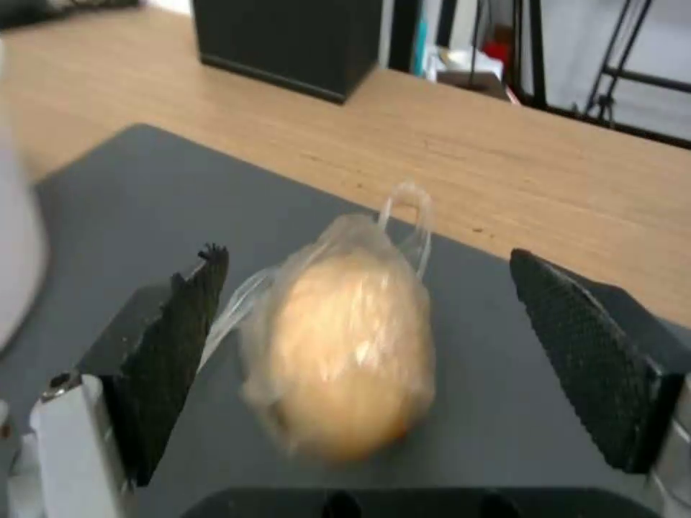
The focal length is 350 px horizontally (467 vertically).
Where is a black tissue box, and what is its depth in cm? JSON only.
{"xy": [315, 47], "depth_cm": 38.8}
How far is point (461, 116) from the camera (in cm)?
39.8
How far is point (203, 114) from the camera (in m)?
0.367
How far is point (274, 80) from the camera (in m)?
0.420
